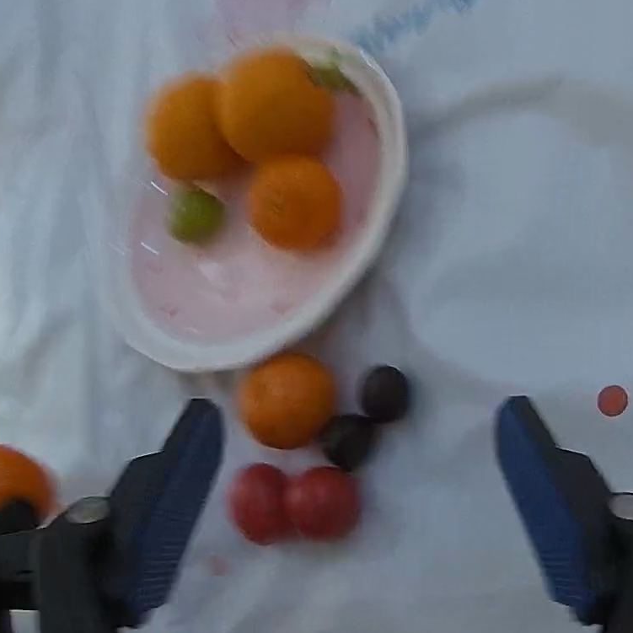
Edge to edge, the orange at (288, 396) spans 43 millimetres.
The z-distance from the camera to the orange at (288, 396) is 210 millimetres.
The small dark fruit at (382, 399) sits 200 millimetres from the camera.
